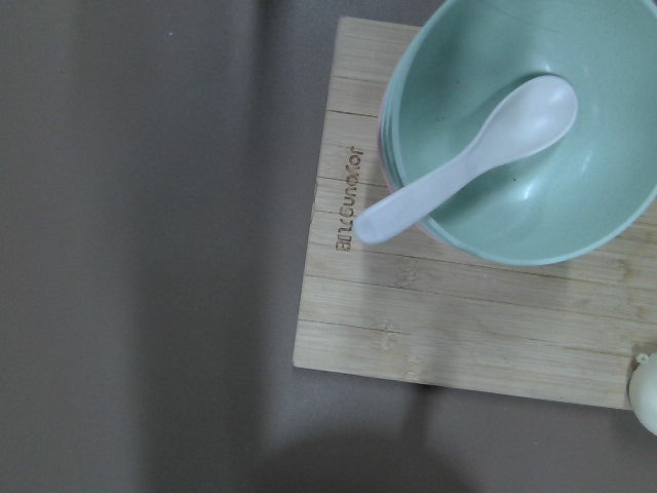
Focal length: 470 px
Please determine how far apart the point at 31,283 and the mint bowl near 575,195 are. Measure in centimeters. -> 35.9 centimeters
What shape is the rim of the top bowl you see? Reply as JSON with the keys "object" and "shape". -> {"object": "top bowl rim", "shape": "round"}
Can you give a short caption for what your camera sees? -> White spoon resting in stacked bowls
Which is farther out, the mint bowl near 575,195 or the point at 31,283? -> the point at 31,283
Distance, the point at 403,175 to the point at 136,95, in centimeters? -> 21.4 centimeters
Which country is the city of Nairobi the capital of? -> Kenya
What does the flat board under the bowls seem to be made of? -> It seems to be made of bamboo or a similar light wood.
